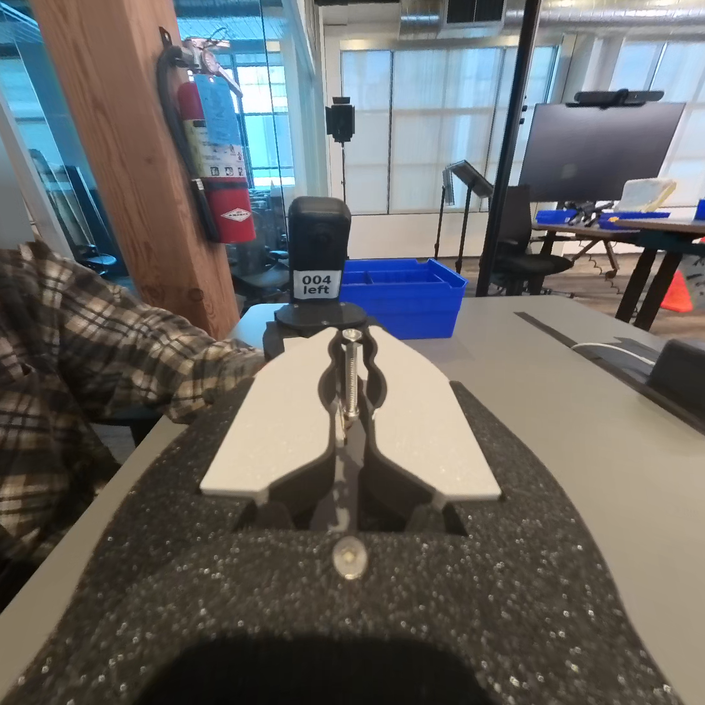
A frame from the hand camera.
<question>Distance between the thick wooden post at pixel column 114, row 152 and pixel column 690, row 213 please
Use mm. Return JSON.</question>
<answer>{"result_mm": 7767}</answer>
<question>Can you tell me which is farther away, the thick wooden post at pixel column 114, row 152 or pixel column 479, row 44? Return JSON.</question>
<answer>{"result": "pixel column 479, row 44"}</answer>
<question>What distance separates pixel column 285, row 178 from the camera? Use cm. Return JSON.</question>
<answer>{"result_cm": 427.0}</answer>
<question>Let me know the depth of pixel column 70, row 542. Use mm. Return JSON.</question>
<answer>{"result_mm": 218}</answer>
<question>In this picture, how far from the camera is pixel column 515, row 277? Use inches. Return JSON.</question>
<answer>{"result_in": 93.9}</answer>
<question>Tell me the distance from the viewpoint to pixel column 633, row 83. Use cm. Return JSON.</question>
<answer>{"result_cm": 412.3}</answer>
